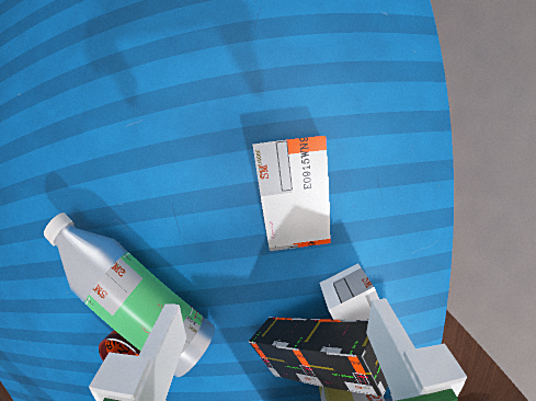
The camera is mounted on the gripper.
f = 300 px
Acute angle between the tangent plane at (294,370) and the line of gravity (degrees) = 50 deg
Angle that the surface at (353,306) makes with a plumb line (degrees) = 90 deg
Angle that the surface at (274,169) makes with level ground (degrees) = 16 deg
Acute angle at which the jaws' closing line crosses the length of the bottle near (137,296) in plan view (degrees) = 45 deg
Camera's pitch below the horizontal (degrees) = 79 deg
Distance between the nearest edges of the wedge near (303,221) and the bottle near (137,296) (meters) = 0.09 meters
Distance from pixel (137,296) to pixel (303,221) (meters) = 0.15 meters
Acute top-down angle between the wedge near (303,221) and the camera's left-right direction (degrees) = 82 deg
